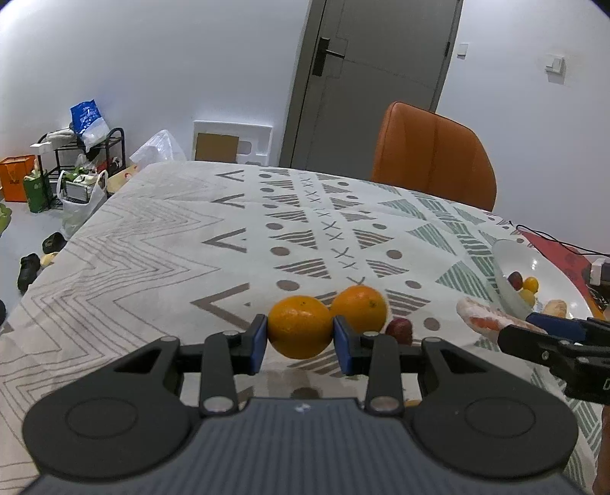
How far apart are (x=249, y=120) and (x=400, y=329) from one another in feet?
5.04

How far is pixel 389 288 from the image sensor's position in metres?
0.24

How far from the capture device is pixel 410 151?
26.59 inches

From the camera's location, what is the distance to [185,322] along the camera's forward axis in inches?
7.04

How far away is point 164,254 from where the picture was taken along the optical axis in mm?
230

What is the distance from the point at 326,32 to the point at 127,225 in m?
1.51

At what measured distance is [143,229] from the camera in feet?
0.83

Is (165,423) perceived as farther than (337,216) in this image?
No

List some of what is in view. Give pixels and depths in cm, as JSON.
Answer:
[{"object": "small dark red fruit", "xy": [400, 329], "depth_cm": 19.1}, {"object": "patterned tablecloth", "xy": [153, 248], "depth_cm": 23.4}, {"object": "rack", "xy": [92, 152], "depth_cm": 126.0}]

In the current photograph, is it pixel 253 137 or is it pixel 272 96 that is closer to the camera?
pixel 272 96

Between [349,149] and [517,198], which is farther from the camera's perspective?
[349,149]

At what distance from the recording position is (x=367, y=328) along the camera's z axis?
18.6 centimetres

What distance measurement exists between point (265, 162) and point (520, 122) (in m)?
1.36

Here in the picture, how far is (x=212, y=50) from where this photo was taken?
117.4cm

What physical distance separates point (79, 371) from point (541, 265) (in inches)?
21.20

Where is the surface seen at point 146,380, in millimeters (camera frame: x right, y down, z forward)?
(-41, 34, 62)

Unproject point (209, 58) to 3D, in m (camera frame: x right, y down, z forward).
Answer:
(-0.497, -1.052, 1.200)

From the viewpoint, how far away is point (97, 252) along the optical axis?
0.21m
